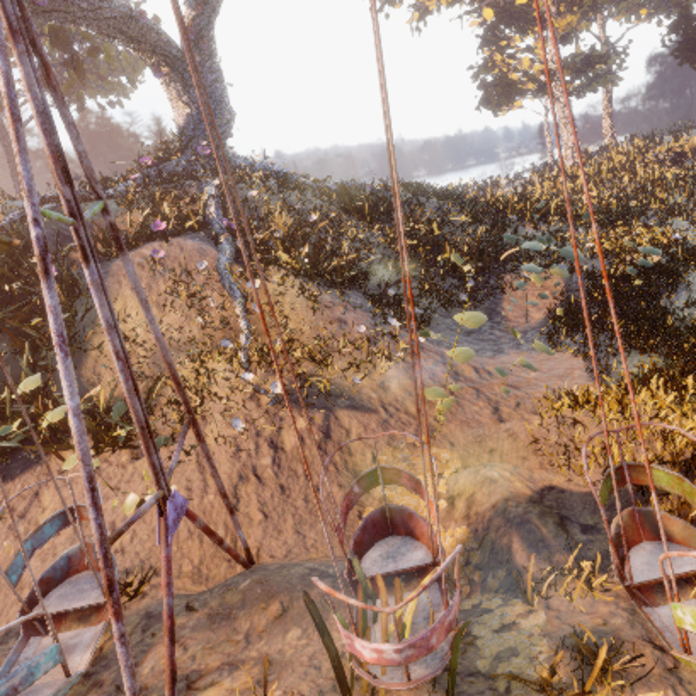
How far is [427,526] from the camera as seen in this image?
592cm

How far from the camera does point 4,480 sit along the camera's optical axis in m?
10.1

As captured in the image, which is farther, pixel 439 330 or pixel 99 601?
pixel 439 330

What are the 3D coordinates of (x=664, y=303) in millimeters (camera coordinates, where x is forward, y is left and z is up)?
(12240, -7583, 1062)

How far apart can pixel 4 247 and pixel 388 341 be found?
21.2 ft

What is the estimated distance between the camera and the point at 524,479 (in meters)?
7.05

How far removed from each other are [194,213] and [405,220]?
19.2 feet

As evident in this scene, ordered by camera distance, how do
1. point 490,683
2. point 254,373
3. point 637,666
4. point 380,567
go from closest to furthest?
point 637,666 < point 490,683 < point 380,567 < point 254,373

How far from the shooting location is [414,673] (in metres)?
4.51

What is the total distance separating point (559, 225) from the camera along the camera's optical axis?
1915 centimetres

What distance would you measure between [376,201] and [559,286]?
634 centimetres

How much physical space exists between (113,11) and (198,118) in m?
3.54

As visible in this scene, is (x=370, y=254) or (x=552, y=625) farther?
(x=370, y=254)

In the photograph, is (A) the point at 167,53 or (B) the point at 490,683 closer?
(B) the point at 490,683

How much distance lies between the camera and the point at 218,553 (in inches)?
321

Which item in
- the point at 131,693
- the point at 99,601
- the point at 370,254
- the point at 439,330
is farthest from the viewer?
the point at 370,254

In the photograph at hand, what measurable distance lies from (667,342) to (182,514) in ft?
32.9

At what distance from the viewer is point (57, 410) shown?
859 cm

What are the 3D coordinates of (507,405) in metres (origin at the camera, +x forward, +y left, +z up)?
(9.99, -3.02, -1.06)

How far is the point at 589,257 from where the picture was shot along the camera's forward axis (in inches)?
633

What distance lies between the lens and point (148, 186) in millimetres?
16788

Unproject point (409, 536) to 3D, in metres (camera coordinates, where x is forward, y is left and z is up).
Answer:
(6.07, -0.70, -2.05)

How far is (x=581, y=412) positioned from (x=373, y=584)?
4.18 meters
